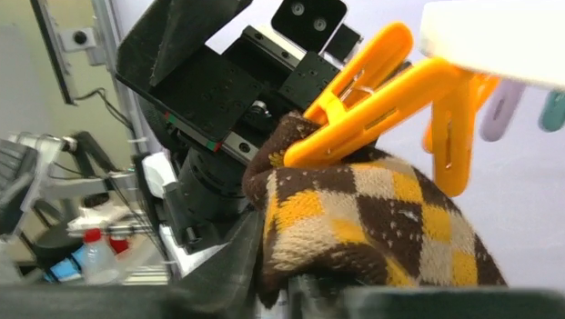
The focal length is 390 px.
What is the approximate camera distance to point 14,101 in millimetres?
2199

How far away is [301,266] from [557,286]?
2.523 feet

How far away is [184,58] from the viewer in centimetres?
18.6

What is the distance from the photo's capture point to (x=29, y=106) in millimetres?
2297

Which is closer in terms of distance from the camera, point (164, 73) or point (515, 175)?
point (164, 73)

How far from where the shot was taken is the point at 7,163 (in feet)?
2.339

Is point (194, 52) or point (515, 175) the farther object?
point (515, 175)

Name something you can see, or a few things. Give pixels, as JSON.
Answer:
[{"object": "orange peg", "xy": [367, 114]}, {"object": "brown checked sock", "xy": [367, 214]}]

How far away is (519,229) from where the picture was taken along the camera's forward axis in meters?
0.656

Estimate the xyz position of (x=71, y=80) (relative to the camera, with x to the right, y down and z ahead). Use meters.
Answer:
(-0.343, -0.128, 0.631)

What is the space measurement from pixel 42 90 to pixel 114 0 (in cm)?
210.1

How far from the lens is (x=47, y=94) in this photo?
240.4 cm

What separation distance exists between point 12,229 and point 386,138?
0.602 metres

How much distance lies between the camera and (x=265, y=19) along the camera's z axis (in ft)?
2.124

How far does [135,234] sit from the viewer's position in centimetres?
127.3

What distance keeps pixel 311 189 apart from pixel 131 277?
3.328 ft

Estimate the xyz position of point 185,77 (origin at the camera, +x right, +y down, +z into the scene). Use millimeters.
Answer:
(-49, -41, 196)

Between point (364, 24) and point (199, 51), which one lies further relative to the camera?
point (364, 24)
